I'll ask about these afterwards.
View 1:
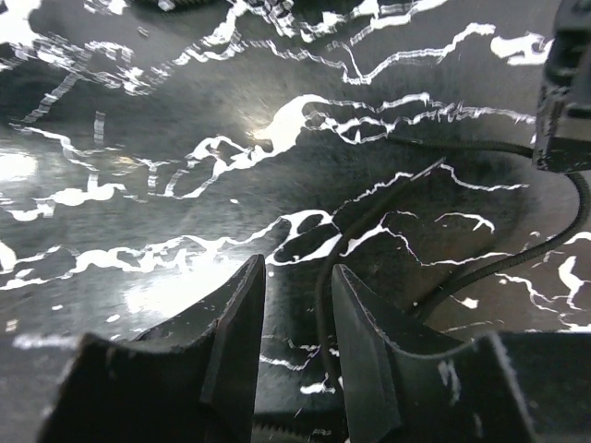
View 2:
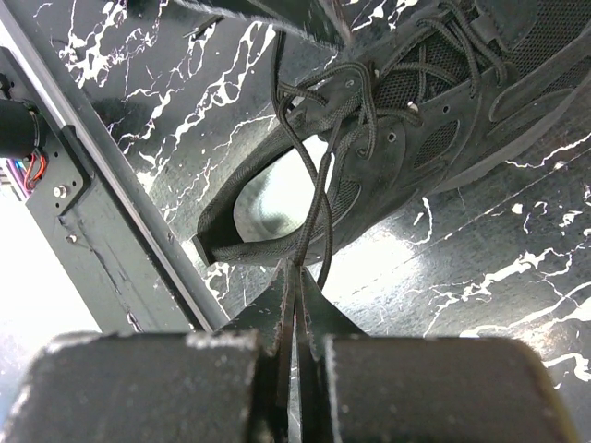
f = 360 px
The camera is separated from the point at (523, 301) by 25.0 cm.
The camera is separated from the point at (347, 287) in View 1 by 11.3 cm.
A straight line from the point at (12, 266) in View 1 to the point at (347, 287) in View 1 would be 17.8 cm long.
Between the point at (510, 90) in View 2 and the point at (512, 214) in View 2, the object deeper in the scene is the point at (512, 214) in View 2.
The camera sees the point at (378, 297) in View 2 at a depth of 29.0 cm.
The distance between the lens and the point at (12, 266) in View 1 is 18.4 cm.
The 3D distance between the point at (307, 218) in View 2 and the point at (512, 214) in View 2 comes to 16.7 cm.
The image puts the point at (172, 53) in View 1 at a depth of 17.8 cm.
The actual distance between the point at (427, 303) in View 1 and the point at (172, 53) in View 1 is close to 17.5 cm.
